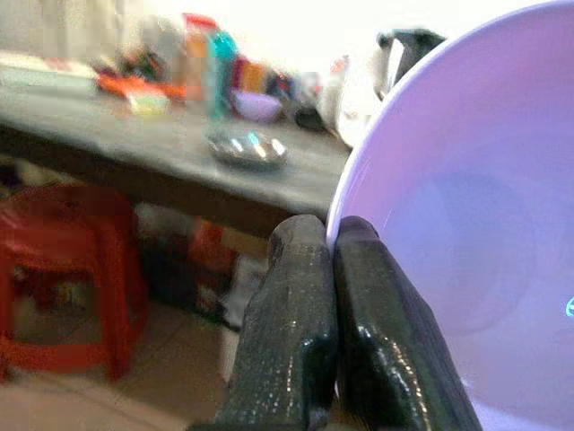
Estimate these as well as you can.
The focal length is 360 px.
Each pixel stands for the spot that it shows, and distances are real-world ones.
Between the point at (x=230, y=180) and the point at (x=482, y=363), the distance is 45.5 cm.
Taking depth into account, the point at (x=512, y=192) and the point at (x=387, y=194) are 4.8 cm apart.
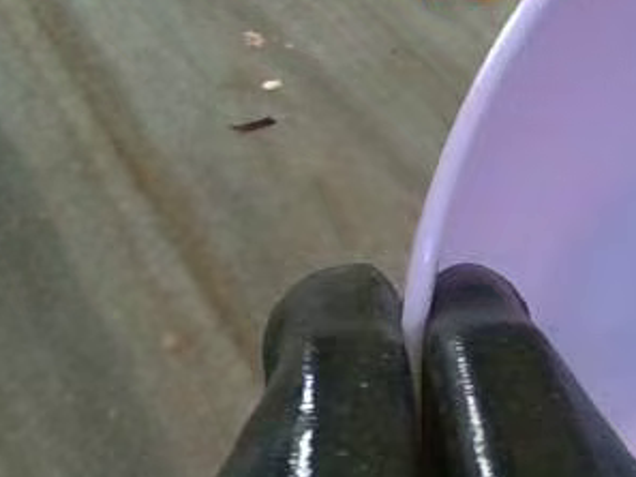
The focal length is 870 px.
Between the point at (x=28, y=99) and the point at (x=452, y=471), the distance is 15.3 cm.
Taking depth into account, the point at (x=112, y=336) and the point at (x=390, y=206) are 6.2 cm apart.
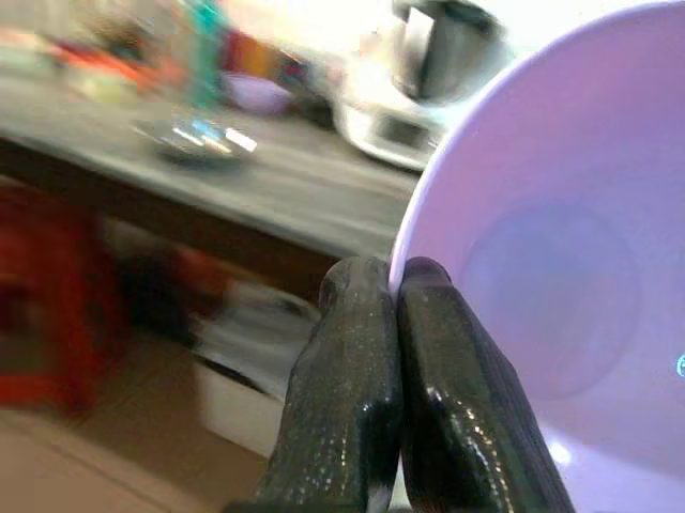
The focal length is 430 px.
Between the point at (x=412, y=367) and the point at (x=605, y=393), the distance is 10.9 cm.
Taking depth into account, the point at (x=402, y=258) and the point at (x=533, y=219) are 6.3 cm apart.
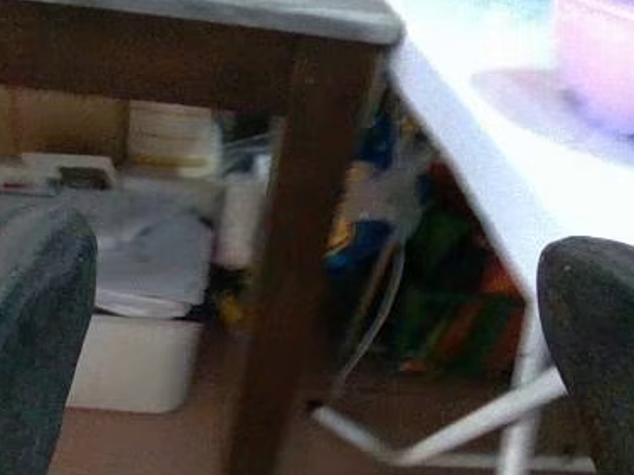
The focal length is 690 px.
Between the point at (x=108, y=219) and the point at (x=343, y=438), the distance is 48.7 cm.
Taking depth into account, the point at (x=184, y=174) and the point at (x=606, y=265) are 104.4 cm apart.
